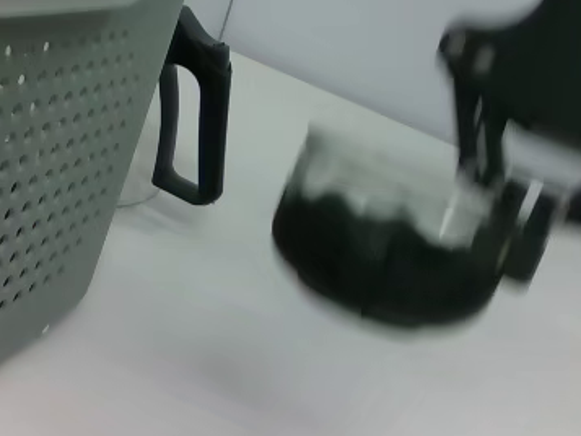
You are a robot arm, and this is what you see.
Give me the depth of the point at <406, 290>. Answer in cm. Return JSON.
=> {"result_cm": 34.4}
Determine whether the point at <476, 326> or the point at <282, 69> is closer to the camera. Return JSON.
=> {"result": "point at <476, 326>"}
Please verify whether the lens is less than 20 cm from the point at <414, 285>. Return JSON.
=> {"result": false}
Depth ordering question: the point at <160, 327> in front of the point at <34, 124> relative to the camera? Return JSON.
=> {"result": false}
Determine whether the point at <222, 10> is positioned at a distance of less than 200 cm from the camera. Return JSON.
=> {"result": true}
